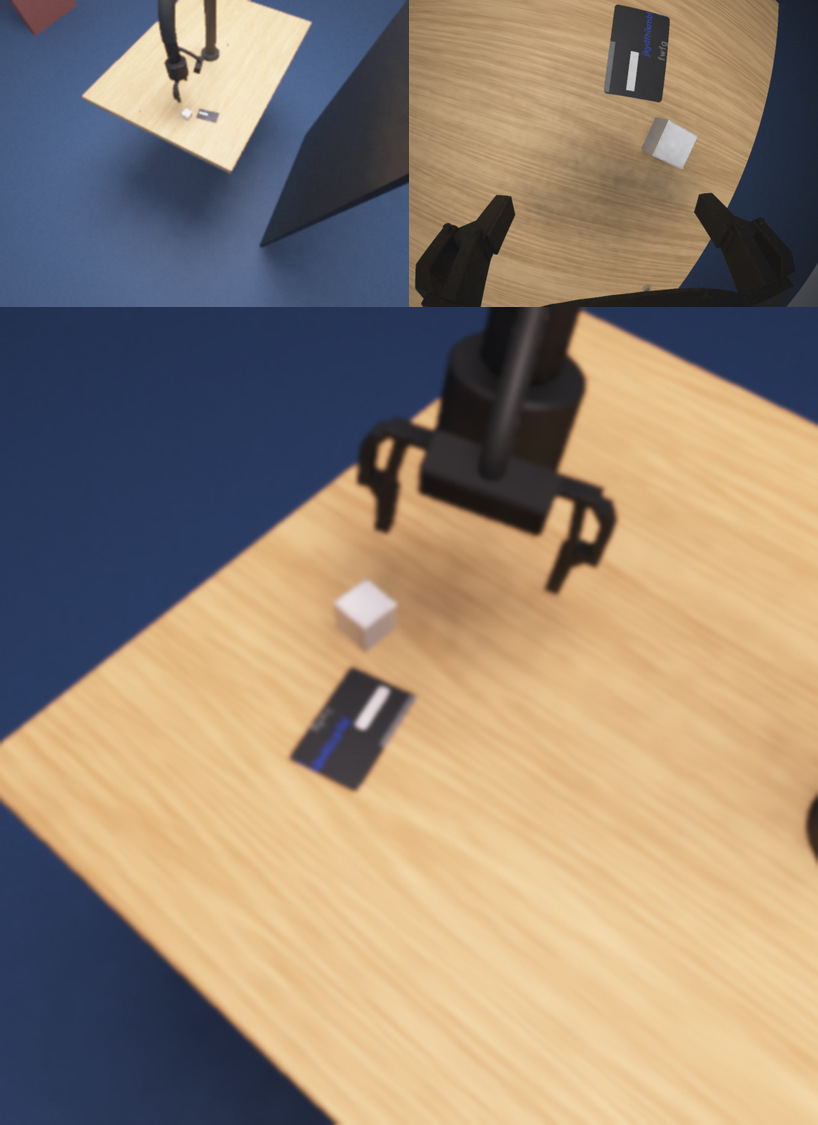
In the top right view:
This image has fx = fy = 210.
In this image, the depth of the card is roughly 17.4 cm.
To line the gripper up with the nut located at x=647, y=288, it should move 6.0 cm to the right and 17.2 cm down.
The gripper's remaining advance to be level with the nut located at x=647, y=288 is 5.2 cm.
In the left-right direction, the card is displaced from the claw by 3.2 cm to the right.
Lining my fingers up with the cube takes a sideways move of 5.3 cm to the right.
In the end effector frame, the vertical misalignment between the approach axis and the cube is 1.9 cm up.
